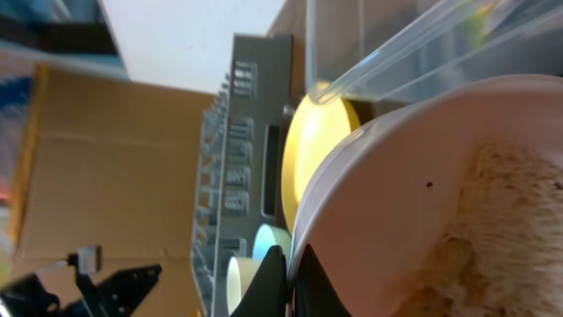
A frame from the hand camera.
Input: How far is the surface at (143,285) from me, looking through this camera?
Output: 0.512 metres
Input: Does the camera see the surface at (434,78) from a shorter distance than the surface at (428,314)? Answer yes or no.
Output: no
Input: Depth of the surface at (71,132) from the viewer?
Output: 1.009 metres
